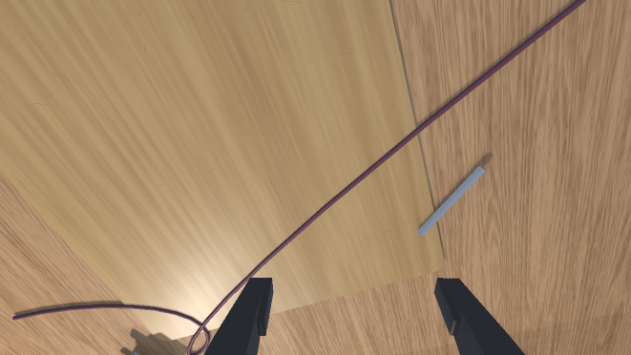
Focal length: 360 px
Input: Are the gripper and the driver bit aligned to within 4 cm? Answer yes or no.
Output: No
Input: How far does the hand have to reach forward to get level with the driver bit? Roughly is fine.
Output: About 13 cm
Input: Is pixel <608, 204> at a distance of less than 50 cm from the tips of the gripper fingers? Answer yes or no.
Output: Yes
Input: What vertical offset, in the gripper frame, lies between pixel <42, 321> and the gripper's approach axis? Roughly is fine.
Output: Down by 16 cm
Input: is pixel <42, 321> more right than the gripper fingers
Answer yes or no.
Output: No
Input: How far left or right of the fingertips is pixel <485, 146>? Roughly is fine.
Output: Right by 10 cm
